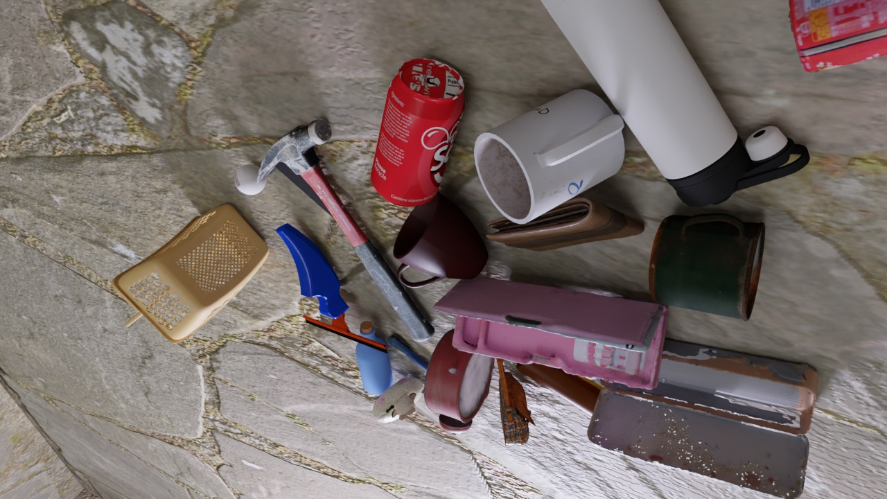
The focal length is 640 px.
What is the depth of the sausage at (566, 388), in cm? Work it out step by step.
Opposite edges: (517, 364), (594, 408)
Actual size ≈ 10.9 cm
Apparent size = √((594 − 517)² + (408 − 364)²) = 89 px
Depth = focal length × actual size / apparent size = 640 × 10.9 / 89 = 78.4 cm
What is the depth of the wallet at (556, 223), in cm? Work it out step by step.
Opposite edges: (488, 239), (629, 216)
Actual size ≈ 13.8 cm
Apparent size = √((629 − 488)² + (239 − 216)²) = 143 px
Depth = focal length × actual size / apparent size = 640 × 13.8 / 143 = 61.8 cm
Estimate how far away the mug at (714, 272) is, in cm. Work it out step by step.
Opposite edges: (649, 266), (761, 266)
Actual size ≈ 9.7 cm
Apparent size = 761 − 649 = 112 px
Depth = focal length × actual size / apparent size = 640 × 9.7 / 112 = 55.4 cm
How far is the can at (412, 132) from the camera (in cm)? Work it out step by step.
Opposite edges: (438, 60), (394, 204)
Actual size ≈ 15.0 cm
Apparent size = √((438 − 394)² + (204 − 60)²) = 151 px
Depth = focal length × actual size / apparent size = 640 × 15.0 / 151 = 63.6 cm
